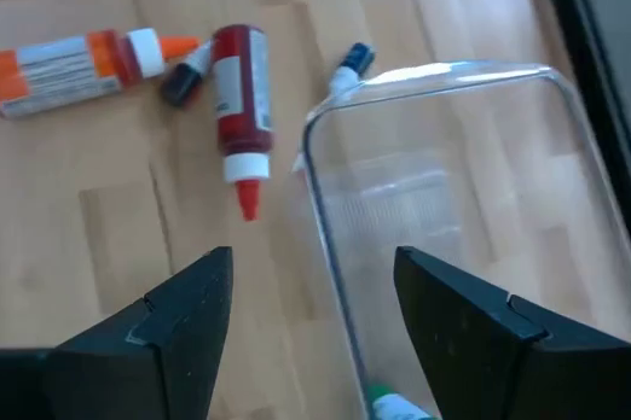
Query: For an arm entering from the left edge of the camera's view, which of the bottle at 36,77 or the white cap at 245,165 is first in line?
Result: The bottle.
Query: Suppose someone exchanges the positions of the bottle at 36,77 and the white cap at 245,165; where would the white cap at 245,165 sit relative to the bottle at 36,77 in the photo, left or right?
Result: Left.
